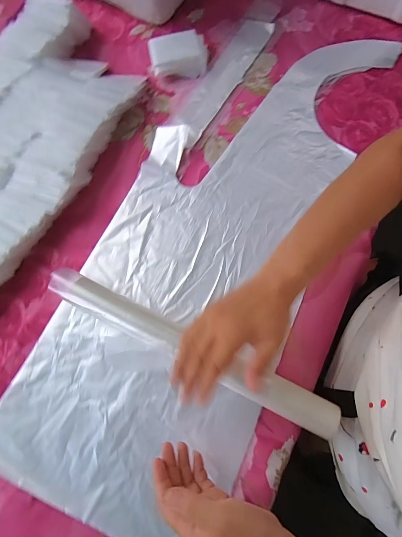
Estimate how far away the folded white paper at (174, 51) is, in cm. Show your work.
Edge pixels: (148, 53), (207, 53)
True span ≈ 10.6 cm
Span in the image = 207 - 148 = 59 px
Focal length ≈ 280 px
Depth = focal length * true span / span in the image = 280 * 10.6 / 59 = 50.3 cm
